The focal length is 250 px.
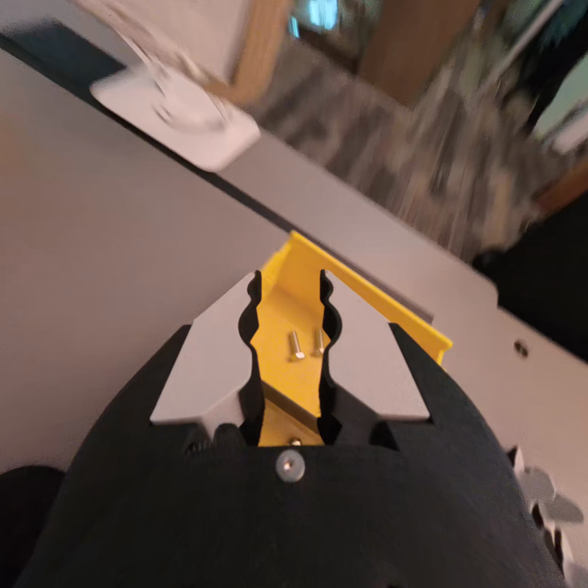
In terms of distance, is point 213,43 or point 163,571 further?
point 213,43

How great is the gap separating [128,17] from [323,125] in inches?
71.53

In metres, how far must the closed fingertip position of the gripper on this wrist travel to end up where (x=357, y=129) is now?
2.183

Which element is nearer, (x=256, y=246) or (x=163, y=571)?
(x=163, y=571)

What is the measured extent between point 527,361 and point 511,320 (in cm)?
8.5

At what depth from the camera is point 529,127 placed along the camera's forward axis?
9.524 ft

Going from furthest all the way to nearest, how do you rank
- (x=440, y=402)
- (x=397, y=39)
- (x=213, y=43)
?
(x=397, y=39) → (x=213, y=43) → (x=440, y=402)

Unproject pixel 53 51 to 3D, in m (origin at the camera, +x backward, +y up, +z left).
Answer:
(-0.401, 0.393, 0.390)

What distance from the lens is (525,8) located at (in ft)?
12.167

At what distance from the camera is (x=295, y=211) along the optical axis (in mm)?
418

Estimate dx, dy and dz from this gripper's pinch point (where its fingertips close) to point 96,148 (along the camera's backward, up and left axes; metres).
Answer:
(-0.202, 0.196, 0.283)

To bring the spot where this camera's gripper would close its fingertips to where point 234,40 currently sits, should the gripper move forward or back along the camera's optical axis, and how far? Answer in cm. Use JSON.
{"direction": "forward", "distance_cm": 9.5}

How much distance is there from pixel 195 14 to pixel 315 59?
8.522 ft

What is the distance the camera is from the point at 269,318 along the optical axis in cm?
32.8

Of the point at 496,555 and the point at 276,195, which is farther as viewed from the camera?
the point at 276,195

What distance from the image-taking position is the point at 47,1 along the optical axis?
17.35 inches

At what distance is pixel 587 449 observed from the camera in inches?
17.02

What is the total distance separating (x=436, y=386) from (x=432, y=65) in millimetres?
2704

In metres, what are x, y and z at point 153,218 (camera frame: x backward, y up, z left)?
(-0.339, 0.103, 0.193)

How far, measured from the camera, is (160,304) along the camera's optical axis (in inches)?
11.75

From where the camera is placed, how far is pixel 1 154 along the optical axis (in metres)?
0.313

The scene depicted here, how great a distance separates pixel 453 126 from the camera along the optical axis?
2.366 meters

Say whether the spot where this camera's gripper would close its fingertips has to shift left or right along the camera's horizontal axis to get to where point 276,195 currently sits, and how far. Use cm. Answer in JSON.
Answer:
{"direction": "left", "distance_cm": 2.9}

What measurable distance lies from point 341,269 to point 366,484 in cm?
23.5

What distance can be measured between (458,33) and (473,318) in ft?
7.718

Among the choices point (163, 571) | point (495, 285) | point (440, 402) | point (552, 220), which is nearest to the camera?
point (163, 571)

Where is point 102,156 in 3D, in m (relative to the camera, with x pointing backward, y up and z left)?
(-0.354, 0.198, 0.275)
